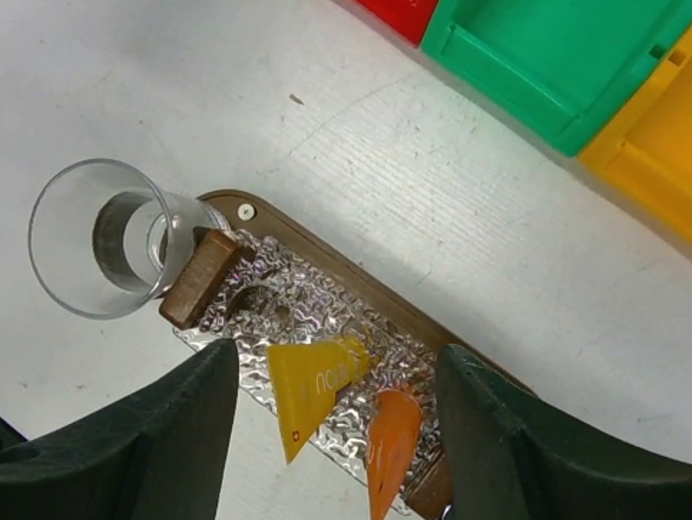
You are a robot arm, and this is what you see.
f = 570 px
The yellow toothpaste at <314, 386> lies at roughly 246 millimetres from the camera.
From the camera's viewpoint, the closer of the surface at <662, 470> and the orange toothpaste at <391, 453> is the surface at <662, 470>.
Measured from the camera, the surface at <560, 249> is 376 millimetres away.
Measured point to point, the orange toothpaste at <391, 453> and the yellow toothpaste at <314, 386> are 45 millimetres apart.
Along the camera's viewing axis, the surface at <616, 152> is 326 millimetres out.
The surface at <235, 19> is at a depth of 423 millimetres.
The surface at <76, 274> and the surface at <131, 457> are 270 millimetres apart.
